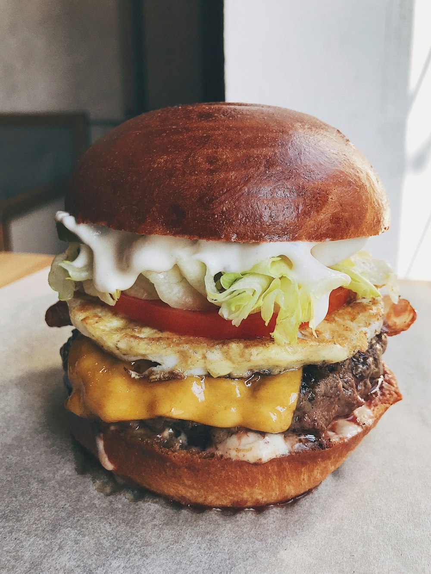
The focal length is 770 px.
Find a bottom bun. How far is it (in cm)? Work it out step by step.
Location: (226, 471)
Edges: (104, 466), (399, 400)
Size in pixels = sqrt((399 - 104)^2 + (466 - 400)^2) = 302 px
Real size: about 10.3 cm
Depth = focal length * real size / size in pixels = 770 * 10.3 / 302 = 26.3 cm
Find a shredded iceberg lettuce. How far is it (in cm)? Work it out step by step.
Location: (238, 289)
Edges: (49, 280), (396, 294)
Size in pixels = sqrt((396 - 49)^2 + (294 - 280)^2) = 347 px
Real size: about 11.0 cm
Depth = focal length * real size / size in pixels = 770 * 11.0 / 347 = 24.4 cm
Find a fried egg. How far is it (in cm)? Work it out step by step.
Location: (226, 351)
Edges: (75, 326), (366, 342)
Size in pixels = sqrt((366 - 75)^2 + (342 - 326)^2) = 291 px
Real size: about 9.5 cm
Depth = focal length * real size / size in pixels = 770 * 9.5 / 291 = 25.1 cm
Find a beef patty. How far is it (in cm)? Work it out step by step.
Location: (308, 411)
Edges: (101, 425), (377, 381)
Size in pixels = sqrt((377 - 101)^2 + (425 - 381)^2) = 279 px
Real size: about 9.4 cm
Depth = focal length * real size / size in pixels = 770 * 9.4 / 279 = 25.9 cm
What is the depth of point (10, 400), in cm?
33.0
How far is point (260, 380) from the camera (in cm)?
25.3
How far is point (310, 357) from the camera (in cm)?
24.9
